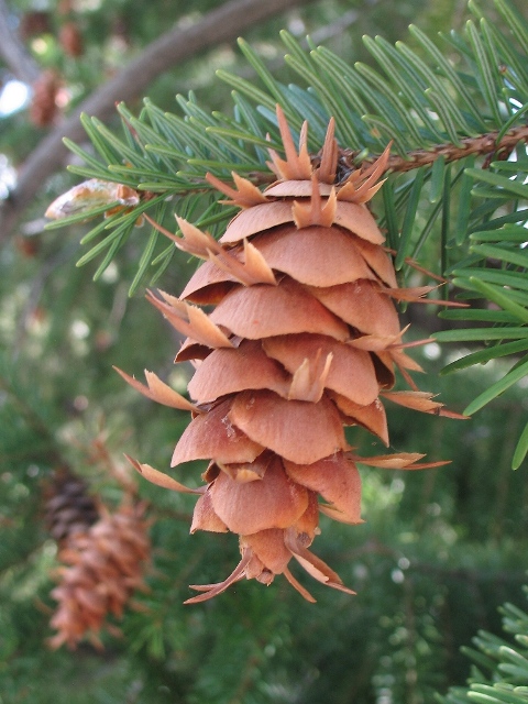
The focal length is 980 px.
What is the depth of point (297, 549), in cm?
14.0
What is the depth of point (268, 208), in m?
0.14
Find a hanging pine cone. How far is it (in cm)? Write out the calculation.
Location: (286, 360)
Endpoints: (263, 581), (306, 125)
Apparent size = √((306 - 263)² + (581 - 125)²) = 458 px
Real size ≈ 6.5 cm
Depth = focal length · real size / apparent size = 980 · 6.5 / 458 = 13.9 cm
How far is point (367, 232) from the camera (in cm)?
14.1
